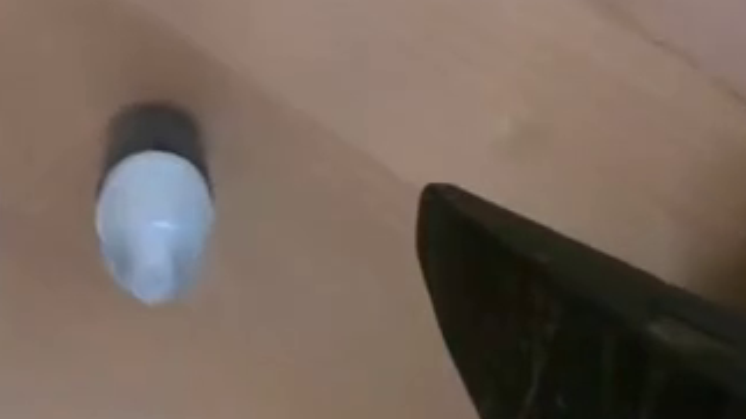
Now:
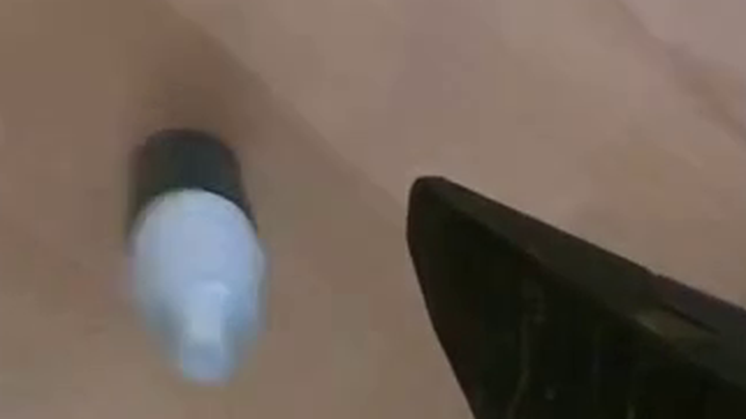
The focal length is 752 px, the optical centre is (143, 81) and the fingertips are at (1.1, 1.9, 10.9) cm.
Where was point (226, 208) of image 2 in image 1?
[177, 162]
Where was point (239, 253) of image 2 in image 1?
[190, 197]
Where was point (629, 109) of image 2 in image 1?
[543, 30]
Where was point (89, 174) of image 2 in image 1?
[70, 157]
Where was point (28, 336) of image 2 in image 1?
[39, 308]
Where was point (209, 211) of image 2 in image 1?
[162, 167]
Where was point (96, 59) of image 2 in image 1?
[61, 55]
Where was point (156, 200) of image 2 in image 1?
[118, 165]
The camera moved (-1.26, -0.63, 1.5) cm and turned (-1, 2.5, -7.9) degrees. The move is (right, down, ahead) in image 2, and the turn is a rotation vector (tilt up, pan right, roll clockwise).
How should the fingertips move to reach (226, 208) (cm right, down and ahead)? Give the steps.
Same point in image 1: (177, 162)
Lens distortion: small
With the camera's turn undone = (177, 162) rotated by (1, -2.5, 7.9) degrees = (134, 150)
Parallax in x = 134 - 226 = -92 px
Pixels from centre = 134 - 143 = -9 px
Depth = (focal length × move right - pixels from centre × move ahead) / parallax = (752 × (-1.26) - (-9) × 1.5) / (-92) = (-947.52 - (-13.5)) / (-92) = -934.02 / (-92) = 10.2 cm
Right of the camera = (x - centre x) × depth / focal length = (226 - 143) × 10.2 / 752 = 1.1 cm
Down from the camera = (y - centre y) × depth / focal length = (208 - 81) × 10.2 / 752 = 1.7 cm
Offset = (right, down, depth) - fingertips = (1.1, 1.7, 10.2) - (1.1, 1.9, 10.9) = (0.0, -0.2, -0.7) cm
Between the fingers? yes
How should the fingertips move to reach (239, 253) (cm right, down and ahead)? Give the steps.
Same point in image 1: (190, 197)
Lens distortion: small
With the camera's turn undone = (190, 197) rotated by (1, -2.5, 7.9) degrees = (142, 187)
Parallax in x = 142 - 239 = -97 px
Pixels from centre = 142 - 143 = -1 px
Depth = (focal length × move right - pixels from centre × move ahead) / parallax = (752 × (-1.26) - (-1) × 1.5) / (-97) = (-947.52 - (-1.5)) / (-97) = -946.02 / (-97) = 9.8 cm
Right of the camera = (x - centre x) × depth / focal length = (239 - 143) × 9.8 / 752 = 1.3 cm
Down from the camera = (y - centre y) × depth / focal length = (253 - 81) × 9.8 / 752 = 2.2 cm
Offset = (right, down, depth) - fingertips = (1.3, 2.2, 9.8) - (1.1, 1.9, 10.9) = (0.2, 0.3, -1.1) cm
Between the fingers? yes
